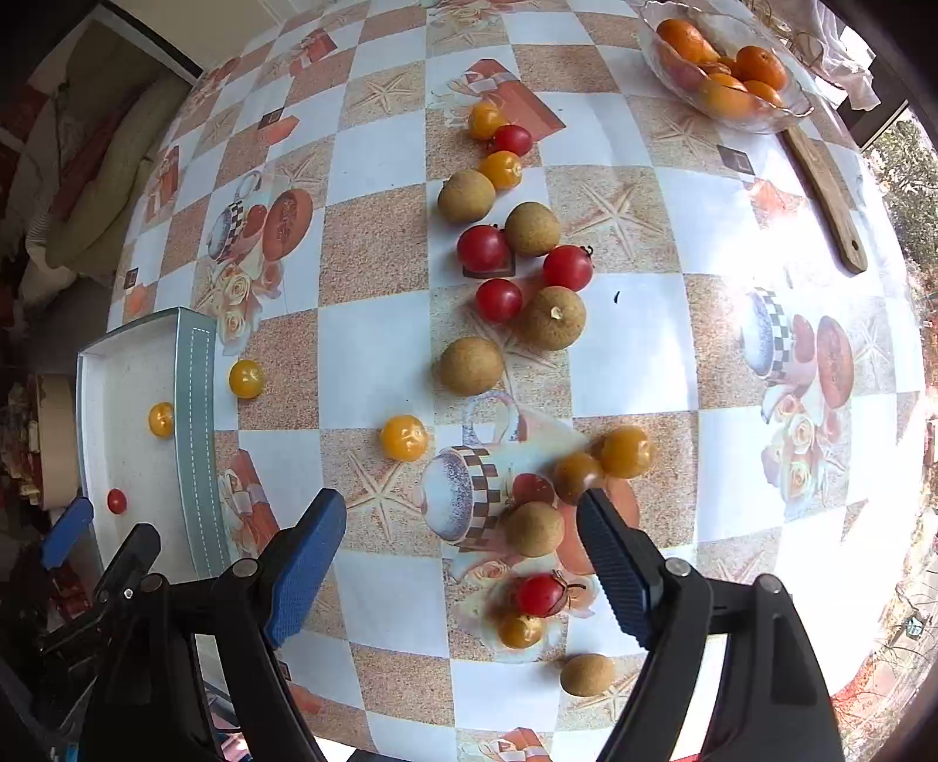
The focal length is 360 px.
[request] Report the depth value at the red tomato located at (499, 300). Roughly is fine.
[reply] 15 cm
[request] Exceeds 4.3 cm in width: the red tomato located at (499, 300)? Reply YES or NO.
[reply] NO
